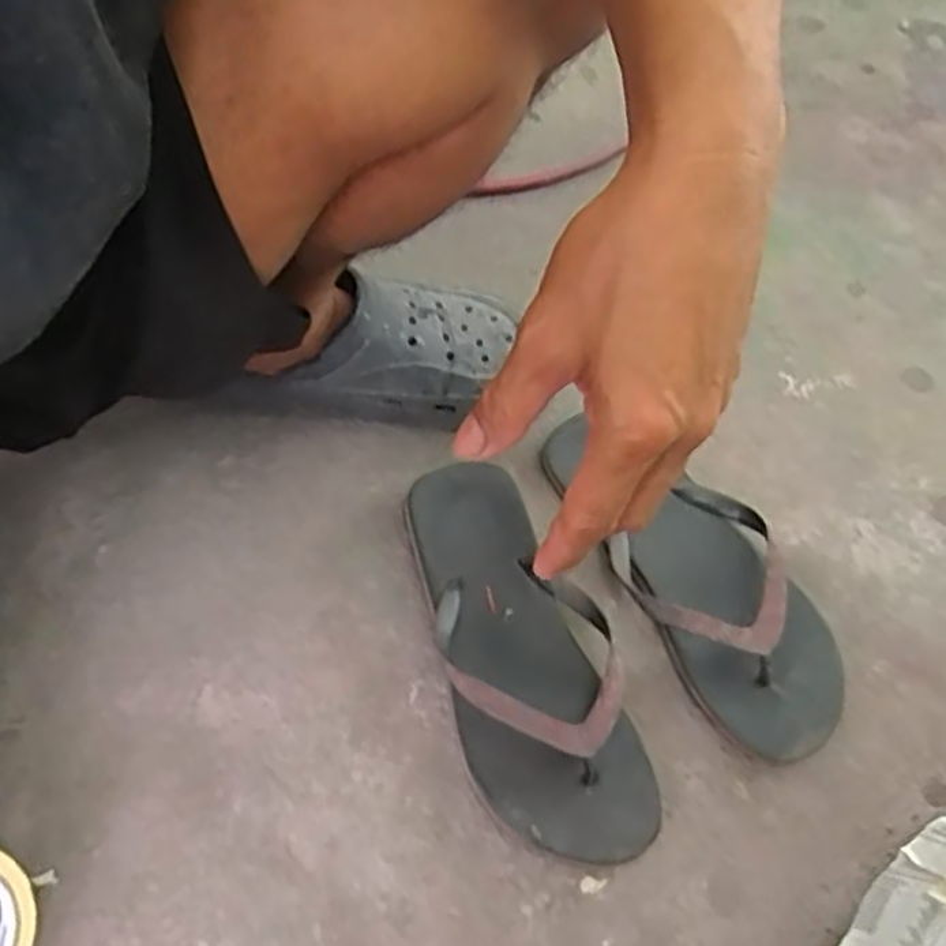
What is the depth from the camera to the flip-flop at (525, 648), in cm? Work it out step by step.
Opposite edges: (471, 461), (591, 865)
Physical size parallel to the image plane ~ 26.3 cm
Size in the image = sqrt((591 - 471)**2 + (865 - 461)**2) = 421 px
Focal length ~ 890 px
Distance from the camera = focal length * physical size / size in the image = 890 * 26.3 / 421 = 55.6 cm
